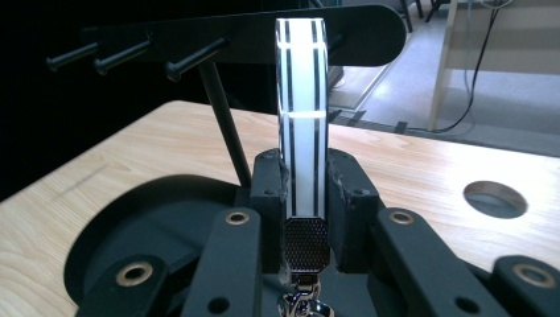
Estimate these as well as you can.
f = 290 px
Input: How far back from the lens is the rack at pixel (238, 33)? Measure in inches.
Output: About 6.1 inches
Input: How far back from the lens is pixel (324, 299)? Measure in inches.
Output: About 8.6 inches
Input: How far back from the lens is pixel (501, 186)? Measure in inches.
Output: About 11.2 inches
